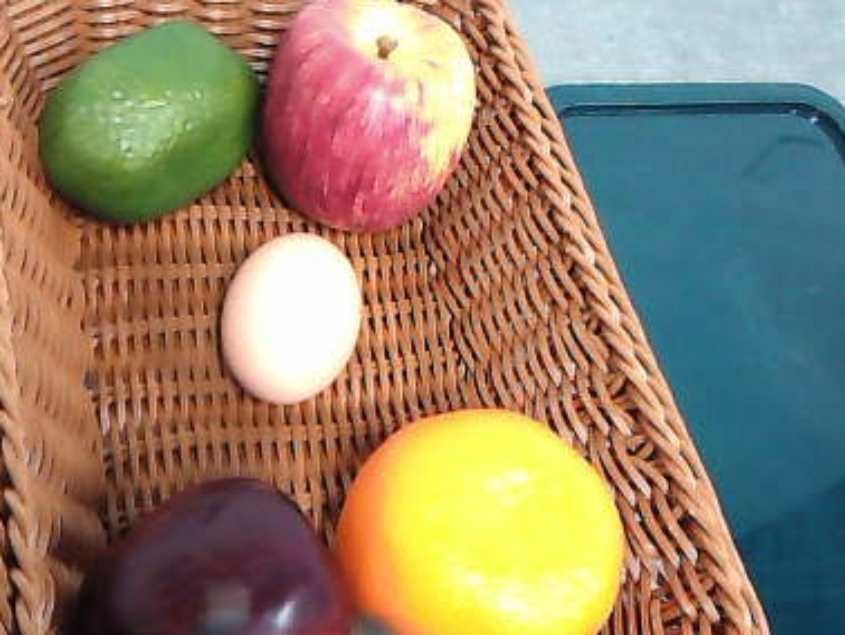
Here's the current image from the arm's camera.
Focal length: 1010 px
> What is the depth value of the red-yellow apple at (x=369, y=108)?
31.6 cm
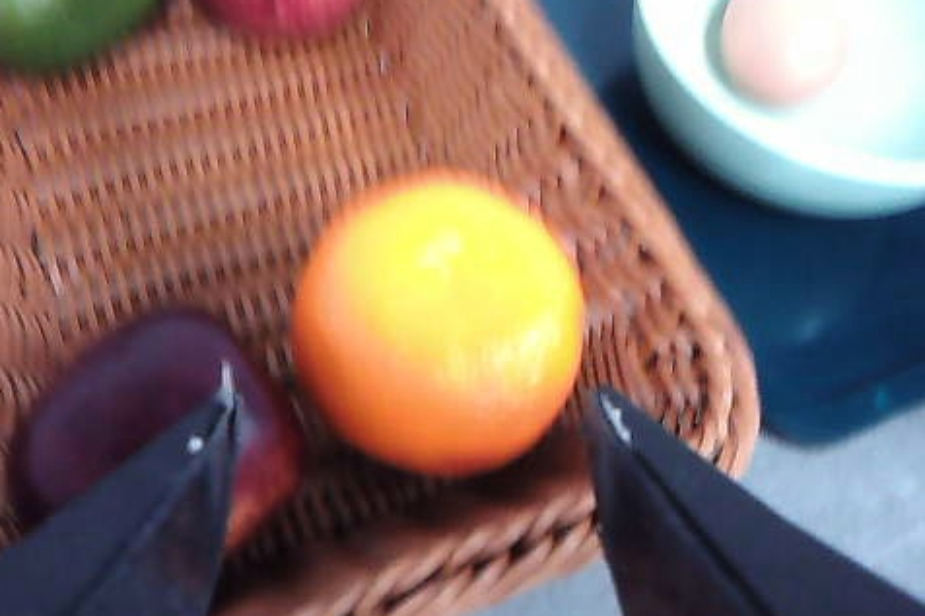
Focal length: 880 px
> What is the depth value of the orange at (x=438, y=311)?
21.0 cm
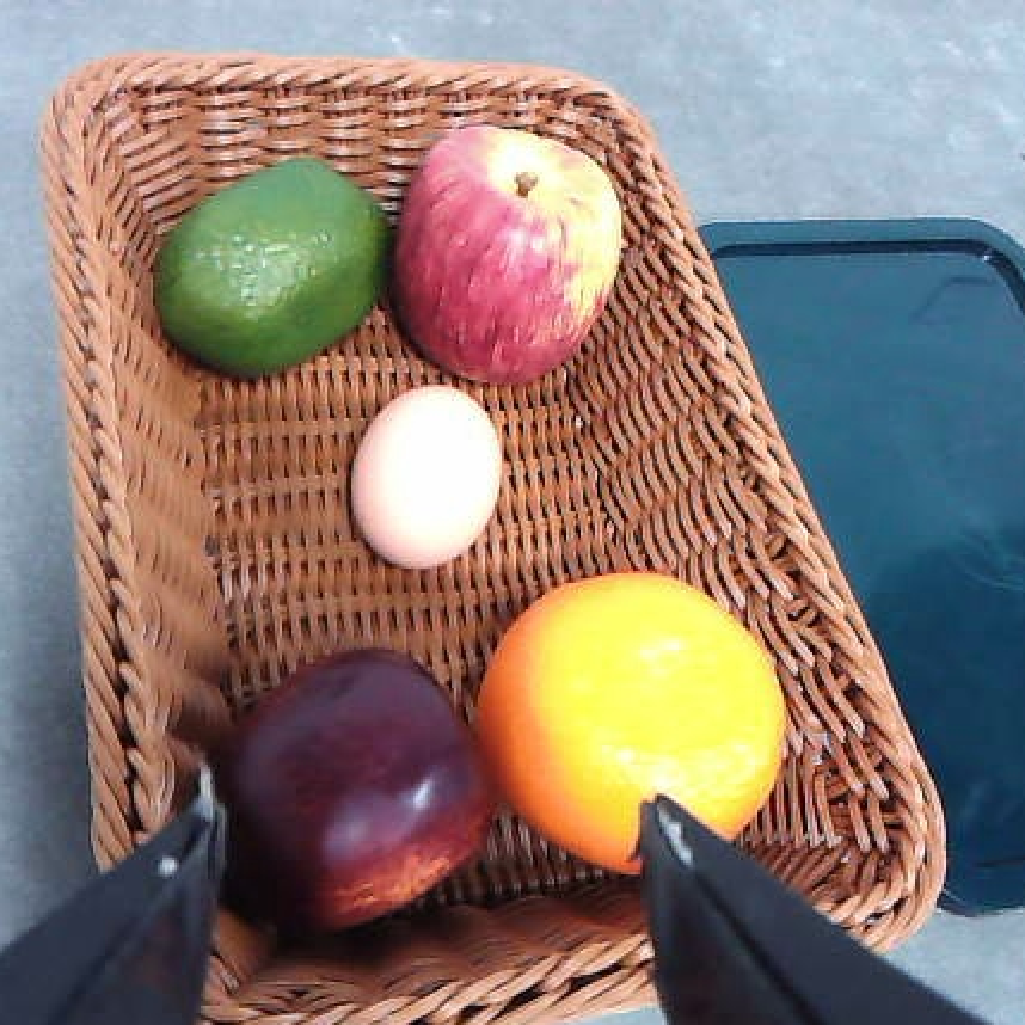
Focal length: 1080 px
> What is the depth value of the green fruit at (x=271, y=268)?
31.3 cm
